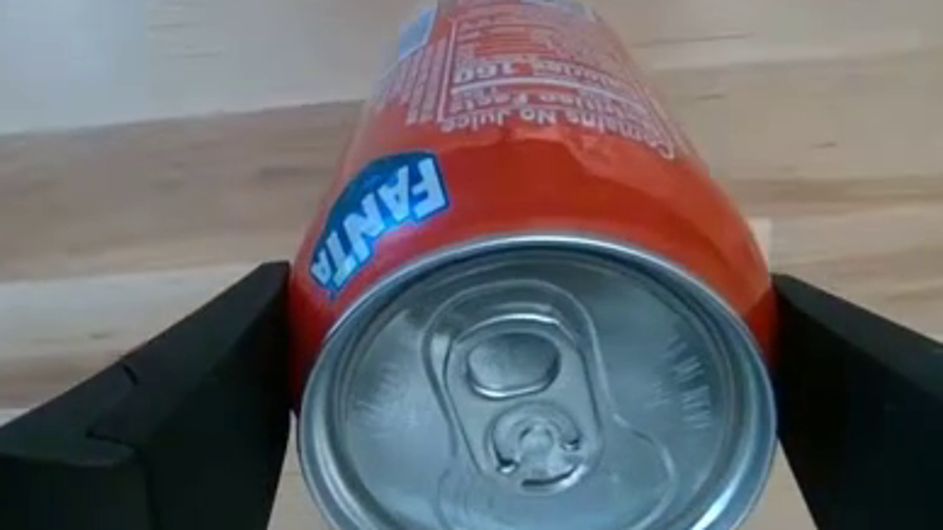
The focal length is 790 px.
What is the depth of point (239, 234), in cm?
21.3
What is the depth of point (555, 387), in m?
0.09
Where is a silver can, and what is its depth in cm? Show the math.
Pixel: (523, 470)
Edge pixels: (300, 419), (774, 419)
Apparent size = 774 - 300 = 474 px
Real size ≈ 5.2 cm
Depth = focal length · real size / apparent size = 790 · 5.2 / 474 = 8.7 cm
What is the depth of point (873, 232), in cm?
21.4
